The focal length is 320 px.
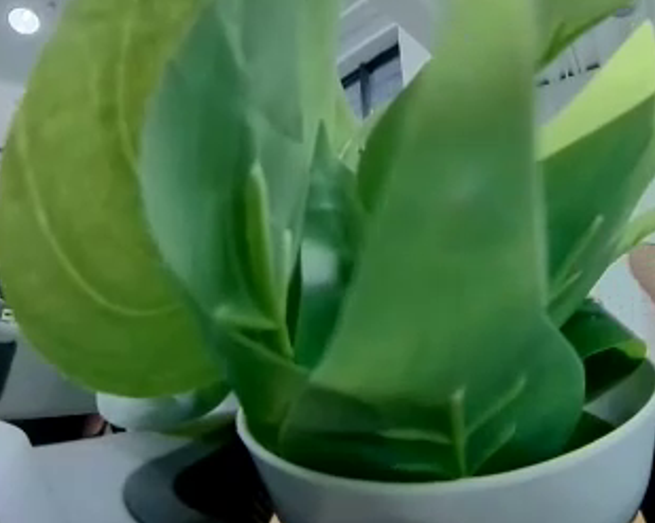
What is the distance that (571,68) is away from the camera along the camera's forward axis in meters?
1.917

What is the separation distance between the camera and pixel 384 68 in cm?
431.7

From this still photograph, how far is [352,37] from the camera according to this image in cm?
418.2

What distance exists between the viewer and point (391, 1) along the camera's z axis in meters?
1.441

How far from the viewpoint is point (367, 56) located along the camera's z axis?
14.428 feet

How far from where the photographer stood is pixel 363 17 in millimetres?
3830
